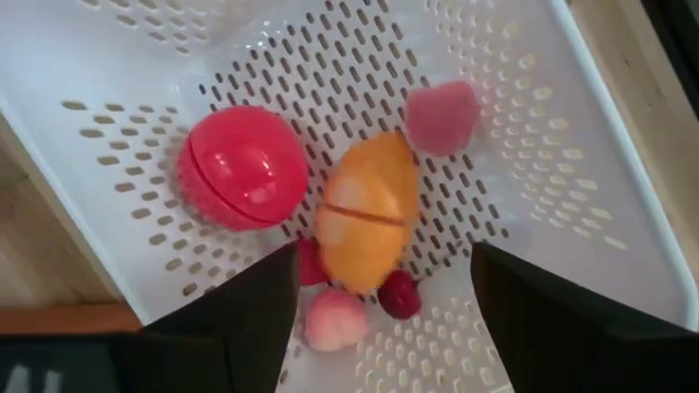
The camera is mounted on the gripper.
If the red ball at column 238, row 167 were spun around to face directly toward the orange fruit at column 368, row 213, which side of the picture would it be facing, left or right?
right
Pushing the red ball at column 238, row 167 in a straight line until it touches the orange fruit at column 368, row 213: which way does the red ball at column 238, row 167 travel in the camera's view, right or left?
right
